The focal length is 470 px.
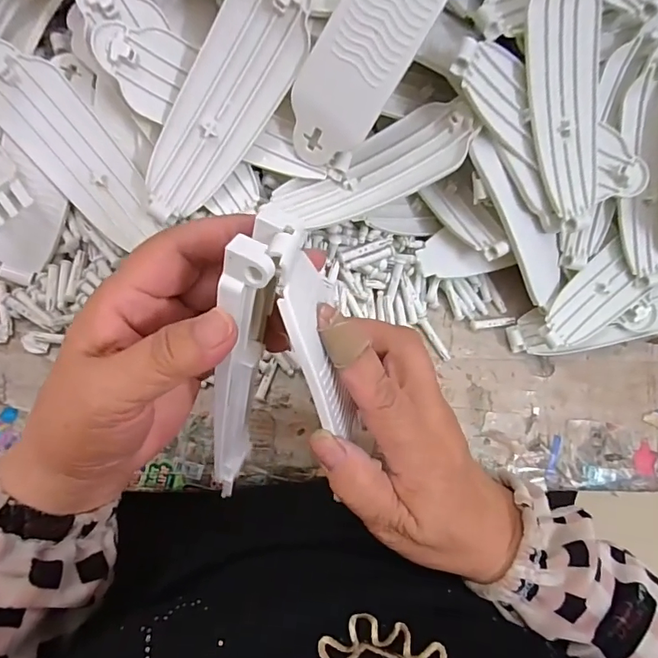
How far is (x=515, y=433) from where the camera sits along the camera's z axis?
0.369 meters

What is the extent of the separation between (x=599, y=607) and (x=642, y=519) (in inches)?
56.26

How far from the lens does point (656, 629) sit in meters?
0.236

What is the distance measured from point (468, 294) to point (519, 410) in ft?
0.341

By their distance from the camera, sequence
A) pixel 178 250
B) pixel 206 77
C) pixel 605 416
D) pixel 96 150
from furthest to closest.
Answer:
1. pixel 605 416
2. pixel 96 150
3. pixel 206 77
4. pixel 178 250

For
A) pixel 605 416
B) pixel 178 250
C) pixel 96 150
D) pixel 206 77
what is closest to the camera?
pixel 178 250

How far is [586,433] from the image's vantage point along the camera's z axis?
1.228 feet

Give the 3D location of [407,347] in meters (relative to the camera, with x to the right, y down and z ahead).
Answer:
(0.037, 0.010, 0.214)

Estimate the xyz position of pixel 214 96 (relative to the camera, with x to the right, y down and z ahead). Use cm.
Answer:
(-7.0, -14.1, 30.9)

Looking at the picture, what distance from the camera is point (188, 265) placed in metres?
0.193

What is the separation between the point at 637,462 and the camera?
37.5cm

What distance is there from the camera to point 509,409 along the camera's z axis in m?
0.372

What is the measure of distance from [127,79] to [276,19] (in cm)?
9.8

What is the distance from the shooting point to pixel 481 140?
1.068 ft

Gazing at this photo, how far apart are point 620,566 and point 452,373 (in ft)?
0.561

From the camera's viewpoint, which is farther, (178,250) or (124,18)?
(124,18)

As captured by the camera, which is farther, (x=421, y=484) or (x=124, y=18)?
(x=124, y=18)

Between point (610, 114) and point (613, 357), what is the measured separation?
0.186m

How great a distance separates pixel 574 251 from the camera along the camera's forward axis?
14.28 inches

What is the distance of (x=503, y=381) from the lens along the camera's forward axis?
1.229 feet

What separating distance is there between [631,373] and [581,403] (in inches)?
2.13

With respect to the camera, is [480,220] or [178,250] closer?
[178,250]

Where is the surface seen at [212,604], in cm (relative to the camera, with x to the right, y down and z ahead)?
(-5.1, 12.3, 19.4)
